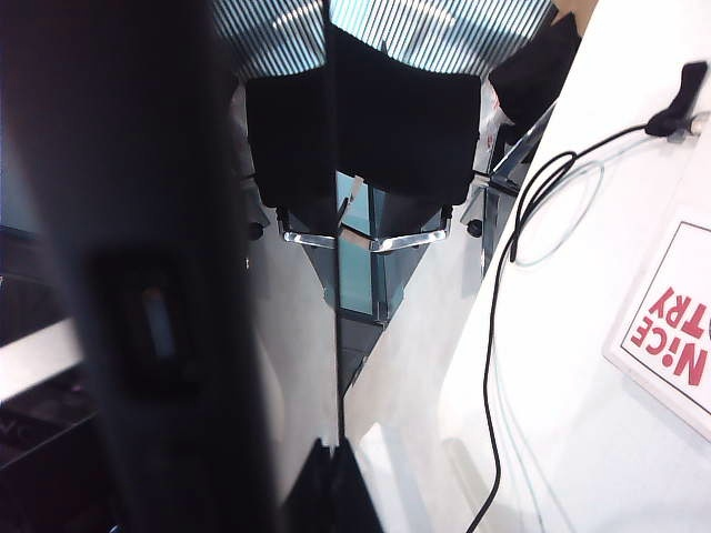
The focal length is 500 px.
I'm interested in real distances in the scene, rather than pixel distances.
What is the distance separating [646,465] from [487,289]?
0.778ft

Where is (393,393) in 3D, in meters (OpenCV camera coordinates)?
(0.157, 0.638, 2.501)

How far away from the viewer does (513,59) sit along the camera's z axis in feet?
5.613

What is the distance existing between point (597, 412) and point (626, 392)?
1.06 inches

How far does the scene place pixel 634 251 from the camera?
0.325 meters

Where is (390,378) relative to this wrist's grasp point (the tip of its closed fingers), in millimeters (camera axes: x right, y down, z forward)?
(156, 548, 2510)

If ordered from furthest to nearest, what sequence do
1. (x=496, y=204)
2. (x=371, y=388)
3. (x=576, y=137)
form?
1. (x=371, y=388)
2. (x=496, y=204)
3. (x=576, y=137)

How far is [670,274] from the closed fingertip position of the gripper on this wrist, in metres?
0.247

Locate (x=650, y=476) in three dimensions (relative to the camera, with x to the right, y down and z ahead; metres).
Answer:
(0.155, 0.114, 0.273)

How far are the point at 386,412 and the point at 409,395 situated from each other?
30.2 centimetres

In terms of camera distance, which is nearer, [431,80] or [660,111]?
[660,111]

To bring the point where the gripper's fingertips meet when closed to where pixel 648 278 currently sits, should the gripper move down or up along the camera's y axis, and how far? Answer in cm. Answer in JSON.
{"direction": "up", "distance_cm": 3.0}

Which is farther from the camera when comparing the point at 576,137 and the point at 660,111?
the point at 576,137

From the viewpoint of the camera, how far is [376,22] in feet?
6.274

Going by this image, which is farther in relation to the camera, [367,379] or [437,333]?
[367,379]

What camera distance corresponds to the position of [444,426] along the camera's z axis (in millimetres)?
514

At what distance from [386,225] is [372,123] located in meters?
0.374

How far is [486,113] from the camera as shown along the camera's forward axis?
1.915m

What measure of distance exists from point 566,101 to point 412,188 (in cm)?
106.3

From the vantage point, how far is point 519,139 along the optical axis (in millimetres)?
1863

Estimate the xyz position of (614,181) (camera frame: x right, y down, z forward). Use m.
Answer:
(0.179, -0.059, 0.360)

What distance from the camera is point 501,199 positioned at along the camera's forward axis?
68.12 inches

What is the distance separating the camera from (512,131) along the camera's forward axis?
186.8 cm

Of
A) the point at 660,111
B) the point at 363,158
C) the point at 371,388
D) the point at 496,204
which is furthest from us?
the point at 371,388

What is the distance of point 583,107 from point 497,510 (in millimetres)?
332

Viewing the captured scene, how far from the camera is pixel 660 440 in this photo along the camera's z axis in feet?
0.895
